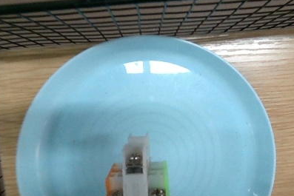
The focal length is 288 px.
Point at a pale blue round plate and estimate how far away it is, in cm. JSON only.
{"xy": [210, 119], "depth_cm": 22.0}
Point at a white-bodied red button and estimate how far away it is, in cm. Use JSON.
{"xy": [136, 188], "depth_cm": 12.8}
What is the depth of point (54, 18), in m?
0.140
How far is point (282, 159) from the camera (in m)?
0.230
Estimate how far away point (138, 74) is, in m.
0.212
